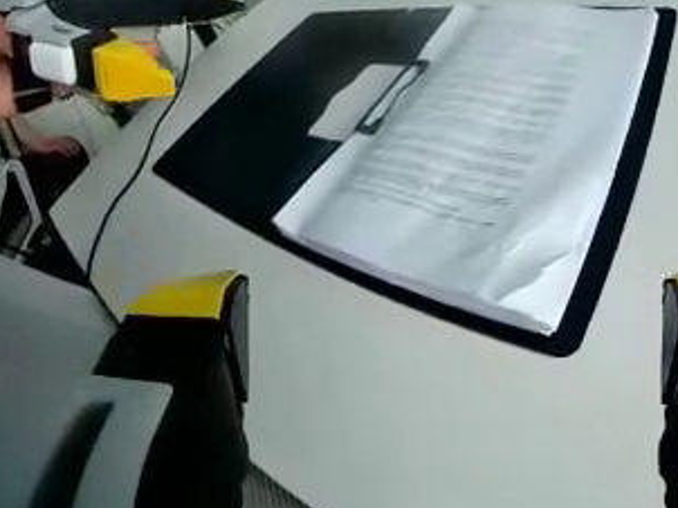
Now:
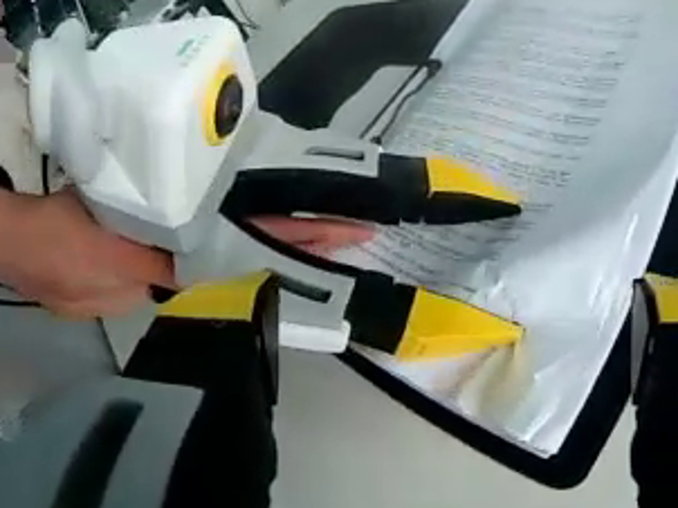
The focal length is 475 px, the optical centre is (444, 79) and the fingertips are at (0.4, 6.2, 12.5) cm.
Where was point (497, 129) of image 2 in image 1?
[479, 116]
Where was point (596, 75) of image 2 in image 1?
[554, 82]
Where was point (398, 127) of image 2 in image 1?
[396, 113]
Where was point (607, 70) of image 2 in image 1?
[564, 79]
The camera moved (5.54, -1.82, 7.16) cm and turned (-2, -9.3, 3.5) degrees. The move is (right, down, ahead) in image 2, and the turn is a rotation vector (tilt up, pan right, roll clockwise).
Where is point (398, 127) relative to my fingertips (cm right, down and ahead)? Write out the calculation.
Same point in image 1: (396, 113)
Lens distortion: small
Without the rotation = (396, 113) rotated by (2, 9.3, -3.5) degrees = (475, 97)
Disparity in x = 475 − 398 = 77 px
Pixels from centre = 475 − 444 = 31 px
Depth = (focal length × move right − pixels from centre × move ahead) / disparity = (475 × 5.54 − 31 × 7.16) / 77 = (2631.5 − 221.96) / 77 = 2409.54 / 77 = 31.3 cm
Right of the camera = (x − centre x) × depth / focal length = (398 − 444) × 31.3 / 475 = -3.0 cm
Down from the camera = (y − centre y) × depth / focal length = (127 − 79) × 31.3 / 475 = 3.2 cm
From the fingertips = (right, down, depth) − fingertips = (-3.0, 3.2, 31.3) − (0.4, 6.2, 12.5) = (-3.4, -3.0, 18.8) cm
Would closing now pinch that exact spot? no
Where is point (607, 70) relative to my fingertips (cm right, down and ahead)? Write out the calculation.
Same point in image 1: (564, 79)
Lens distortion: small
Without the rotation = (564, 79) rotated by (2, 9.3, -3.5) degrees = (650, 52)
Disparity in x = 650 − 607 = 43 px
Pixels from centre = 650 − 444 = 206 px
Depth = (focal length × move right − pixels from centre × move ahead) / disparity = (475 × 5.54 − 206 × 7.16) / 43 = (2631.5 − 1474.96) / 43 = 1156.54 / 43 = 26.9 cm
Right of the camera ≈ 9.7 cm
Down from the camera ≈ -0.5 cm
From the fingertips = (right, down, depth) − fingertips = (9.7, -0.5, 26.9) − (0.4, 6.2, 12.5) = (9.3, -6.7, 14.4) cm
Would closing now pinch that exact spot? no
